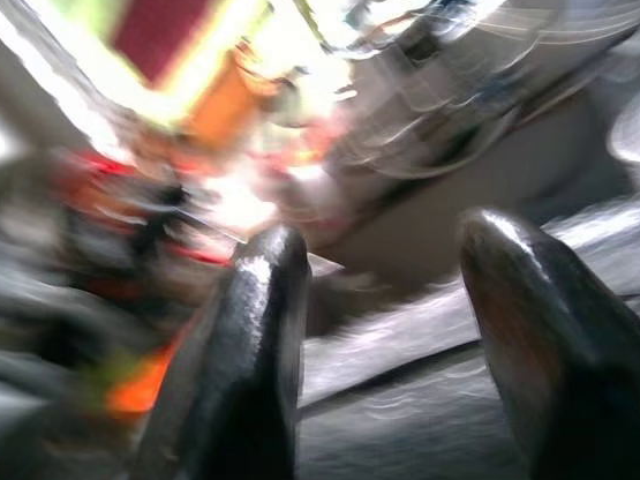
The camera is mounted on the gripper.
**Question:** What's the 3D distance the point at (266,199) to the point at (502,115)? A rough figure will do. Use a full sentence.
**Answer:** Measured point to point, the point at (266,199) and the point at (502,115) are 48 cm apart.

**Question:** Estimate the real-world distance between the point at (521,54) and the point at (170,51). A rough figure will do. Use a full sentence.
**Answer:** The distance of the point at (521,54) from the point at (170,51) is about 59 cm.

**Question:** how much further back is the point at (58,115) compared to the point at (435,434)
A rough figure will do. Use a full sentence.
**Answer:** The extra depth of the point at (58,115) over the point at (435,434) is 81 cm.

**Question:** Not the pixel distance, the real one: how far is the point at (272,262) from the point at (435,434)? A rough figure will do. Use a full sentence.
**Answer:** Measured in 3D, the distance from the point at (272,262) to the point at (435,434) is 14 cm.

